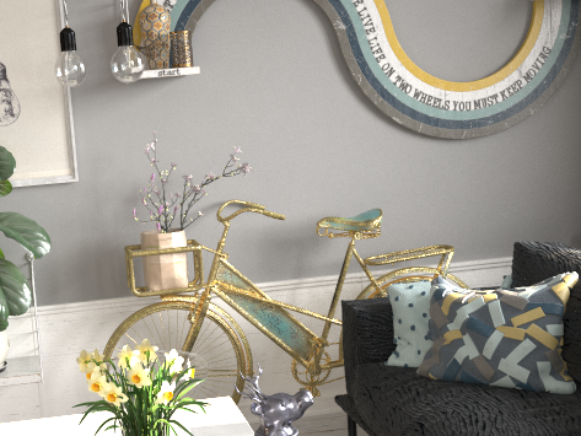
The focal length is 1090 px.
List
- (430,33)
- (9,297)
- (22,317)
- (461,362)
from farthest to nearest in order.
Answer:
(430,33) > (22,317) > (9,297) > (461,362)

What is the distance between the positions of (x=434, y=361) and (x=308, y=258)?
40.9 inches

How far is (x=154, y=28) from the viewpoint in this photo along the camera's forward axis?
4204mm

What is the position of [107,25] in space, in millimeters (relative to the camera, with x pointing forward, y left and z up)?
(4315, 734, 773)

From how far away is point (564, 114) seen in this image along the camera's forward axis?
4831 millimetres

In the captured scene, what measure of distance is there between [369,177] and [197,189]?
80cm

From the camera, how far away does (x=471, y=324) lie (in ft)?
11.8

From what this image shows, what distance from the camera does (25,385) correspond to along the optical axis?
4.40 m

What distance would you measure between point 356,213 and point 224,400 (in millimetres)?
1602

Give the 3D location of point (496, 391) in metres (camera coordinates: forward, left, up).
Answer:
(3.50, -0.65, -0.55)

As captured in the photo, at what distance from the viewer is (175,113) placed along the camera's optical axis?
4.42 m

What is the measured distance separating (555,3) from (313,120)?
1.15 meters

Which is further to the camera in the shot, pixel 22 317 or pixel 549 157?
pixel 549 157

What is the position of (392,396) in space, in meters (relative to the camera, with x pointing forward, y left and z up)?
(3.68, -0.34, -0.60)

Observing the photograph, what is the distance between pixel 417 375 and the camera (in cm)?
378

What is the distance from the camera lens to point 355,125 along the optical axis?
4.61 metres

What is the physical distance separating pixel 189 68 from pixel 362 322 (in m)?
1.16

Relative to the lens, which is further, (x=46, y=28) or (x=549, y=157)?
(x=549, y=157)

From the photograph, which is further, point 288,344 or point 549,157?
point 549,157

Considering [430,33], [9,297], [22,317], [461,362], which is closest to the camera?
[461,362]

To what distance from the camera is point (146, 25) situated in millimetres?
4206

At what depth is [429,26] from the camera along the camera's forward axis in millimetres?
4638

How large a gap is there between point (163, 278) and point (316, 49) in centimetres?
115
